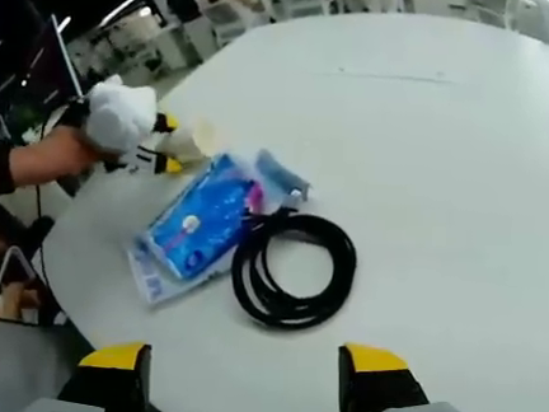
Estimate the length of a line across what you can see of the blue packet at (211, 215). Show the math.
Physical size ~ 13.2 cm
Endpoints: (165, 264), (249, 176)
Size in the image = sqrt((249 - 165)**2 + (264 - 176)**2) = 122 px
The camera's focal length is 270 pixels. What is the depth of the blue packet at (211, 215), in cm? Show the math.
Distance from the camera = focal length * physical size / size in the image = 270 * 13.2 / 122 = 29.2 cm
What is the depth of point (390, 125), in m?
0.302
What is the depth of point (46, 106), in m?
0.613
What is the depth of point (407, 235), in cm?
21.1
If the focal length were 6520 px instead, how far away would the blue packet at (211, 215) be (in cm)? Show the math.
Distance from the camera = focal length * physical size / size in the image = 6520 * 13.2 / 122 = 705.4 cm
